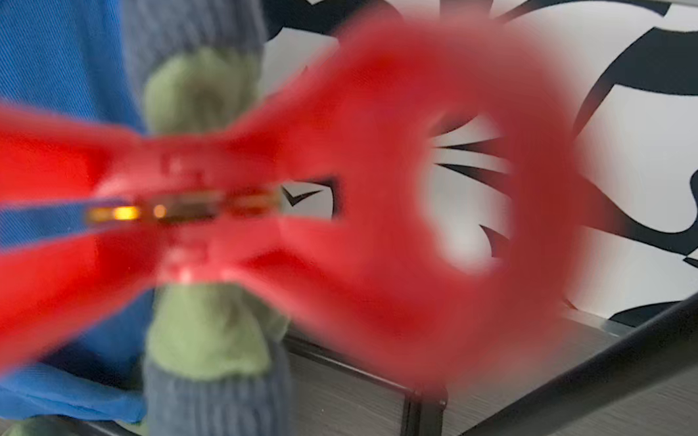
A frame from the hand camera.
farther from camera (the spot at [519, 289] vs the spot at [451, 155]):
spot at [451, 155]
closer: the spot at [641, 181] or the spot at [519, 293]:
spot at [519, 293]
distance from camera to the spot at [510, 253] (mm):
69
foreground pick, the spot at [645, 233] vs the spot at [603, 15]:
spot at [603, 15]
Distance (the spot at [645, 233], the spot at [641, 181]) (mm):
73
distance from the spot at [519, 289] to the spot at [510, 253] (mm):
5
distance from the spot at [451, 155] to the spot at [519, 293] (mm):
483
